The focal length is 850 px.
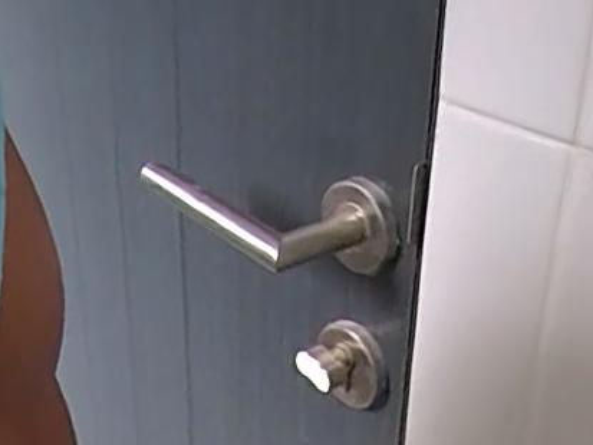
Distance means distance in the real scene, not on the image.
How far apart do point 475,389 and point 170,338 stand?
332 millimetres

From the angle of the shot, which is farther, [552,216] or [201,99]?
[201,99]

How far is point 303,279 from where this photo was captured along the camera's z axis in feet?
1.679

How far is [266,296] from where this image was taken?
552 millimetres

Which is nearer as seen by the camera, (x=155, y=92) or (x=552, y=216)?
(x=552, y=216)

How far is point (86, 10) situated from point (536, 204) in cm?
42.3

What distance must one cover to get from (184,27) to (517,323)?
29.5 cm

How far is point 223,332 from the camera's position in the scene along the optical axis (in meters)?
0.627

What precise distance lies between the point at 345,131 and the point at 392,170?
0.148 feet

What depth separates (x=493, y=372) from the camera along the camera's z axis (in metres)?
0.426

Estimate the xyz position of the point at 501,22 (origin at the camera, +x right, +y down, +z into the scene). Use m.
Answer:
(0.073, -0.071, 0.301)

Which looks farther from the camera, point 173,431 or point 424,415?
point 173,431

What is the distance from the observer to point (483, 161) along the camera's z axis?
0.357 meters

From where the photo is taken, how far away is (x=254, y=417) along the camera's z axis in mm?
639

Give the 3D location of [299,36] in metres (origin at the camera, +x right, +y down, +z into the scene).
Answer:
(0.002, -0.103, 0.471)

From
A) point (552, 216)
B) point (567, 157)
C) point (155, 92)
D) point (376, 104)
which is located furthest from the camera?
point (155, 92)

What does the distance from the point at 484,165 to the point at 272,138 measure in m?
0.197

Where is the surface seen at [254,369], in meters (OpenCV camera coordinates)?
(-0.030, 0.106, 0.608)

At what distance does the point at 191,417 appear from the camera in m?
0.723

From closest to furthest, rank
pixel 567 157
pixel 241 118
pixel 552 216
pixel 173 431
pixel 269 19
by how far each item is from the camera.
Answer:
pixel 567 157, pixel 552 216, pixel 269 19, pixel 241 118, pixel 173 431

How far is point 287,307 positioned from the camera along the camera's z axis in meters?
0.538

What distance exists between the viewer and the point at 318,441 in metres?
0.578

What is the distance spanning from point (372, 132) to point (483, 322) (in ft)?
0.364
